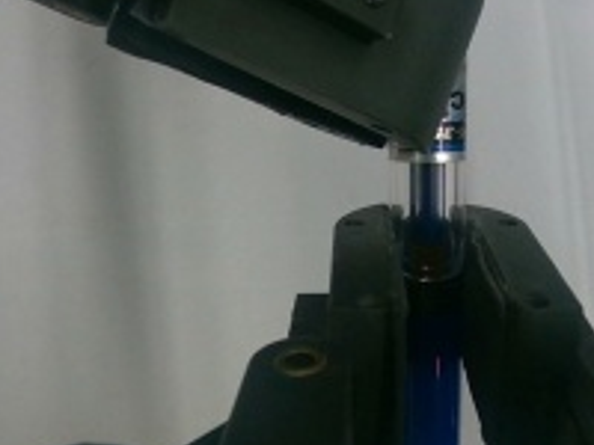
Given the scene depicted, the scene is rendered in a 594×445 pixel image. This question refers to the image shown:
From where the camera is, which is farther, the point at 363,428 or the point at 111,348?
the point at 111,348

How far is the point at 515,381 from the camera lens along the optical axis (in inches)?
2.81

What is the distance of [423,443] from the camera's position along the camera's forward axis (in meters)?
0.090

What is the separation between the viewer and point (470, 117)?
239mm

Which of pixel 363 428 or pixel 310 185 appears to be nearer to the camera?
pixel 363 428

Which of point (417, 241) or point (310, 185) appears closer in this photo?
point (417, 241)

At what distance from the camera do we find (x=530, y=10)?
24.3 cm

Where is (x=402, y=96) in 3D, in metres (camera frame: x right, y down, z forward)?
(0.013, -0.015, 0.077)

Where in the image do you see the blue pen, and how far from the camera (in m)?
[429, 357], 0.091 m

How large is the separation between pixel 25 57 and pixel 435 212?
18.0cm

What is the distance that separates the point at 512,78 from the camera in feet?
0.791

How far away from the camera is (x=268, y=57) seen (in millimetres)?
84

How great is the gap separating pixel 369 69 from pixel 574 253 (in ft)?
0.630

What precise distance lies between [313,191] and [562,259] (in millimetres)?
101

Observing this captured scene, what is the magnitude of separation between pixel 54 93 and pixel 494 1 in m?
0.162

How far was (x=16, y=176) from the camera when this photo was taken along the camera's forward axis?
8.59 inches

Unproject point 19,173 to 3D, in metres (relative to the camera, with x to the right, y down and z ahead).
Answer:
(-0.089, -0.016, 0.218)

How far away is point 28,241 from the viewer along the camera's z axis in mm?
218
